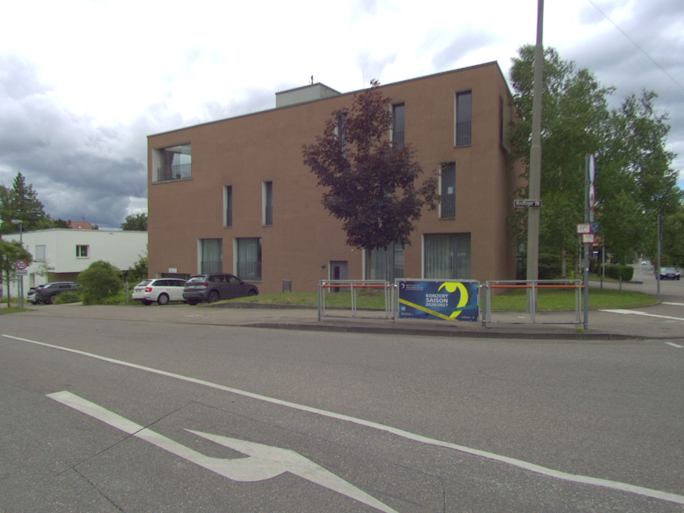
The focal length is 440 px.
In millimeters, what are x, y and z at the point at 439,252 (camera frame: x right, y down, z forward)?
(4622, -179, 21608)

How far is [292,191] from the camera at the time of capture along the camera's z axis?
24675mm

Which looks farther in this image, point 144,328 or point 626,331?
point 144,328

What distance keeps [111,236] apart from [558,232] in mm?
47238

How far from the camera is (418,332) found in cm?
1013

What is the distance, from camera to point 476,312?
33.6 feet

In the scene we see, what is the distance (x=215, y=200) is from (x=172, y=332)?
1711 centimetres

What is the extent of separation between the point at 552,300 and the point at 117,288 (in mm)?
26279

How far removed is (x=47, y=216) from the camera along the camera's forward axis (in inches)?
2784

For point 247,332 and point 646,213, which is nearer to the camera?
point 247,332

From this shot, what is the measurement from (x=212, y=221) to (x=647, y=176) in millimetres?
22405

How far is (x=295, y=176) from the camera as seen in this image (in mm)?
24624

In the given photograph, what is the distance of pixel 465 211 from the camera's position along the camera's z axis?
20402mm

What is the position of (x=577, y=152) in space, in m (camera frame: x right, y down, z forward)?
(10.24, -4.41, 20.21)

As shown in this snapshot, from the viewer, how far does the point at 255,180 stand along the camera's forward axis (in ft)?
84.9

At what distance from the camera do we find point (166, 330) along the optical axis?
1248 cm

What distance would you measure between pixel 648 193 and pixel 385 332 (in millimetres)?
16794

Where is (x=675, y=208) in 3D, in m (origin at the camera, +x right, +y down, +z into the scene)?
(14.66, -2.07, 20.79)

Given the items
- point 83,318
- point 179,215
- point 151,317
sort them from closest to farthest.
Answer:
point 151,317, point 83,318, point 179,215

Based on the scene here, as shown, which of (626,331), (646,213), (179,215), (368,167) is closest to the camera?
(626,331)

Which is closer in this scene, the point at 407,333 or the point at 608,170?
the point at 407,333

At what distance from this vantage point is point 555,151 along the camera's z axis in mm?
20228

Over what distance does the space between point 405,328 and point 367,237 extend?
22.6ft
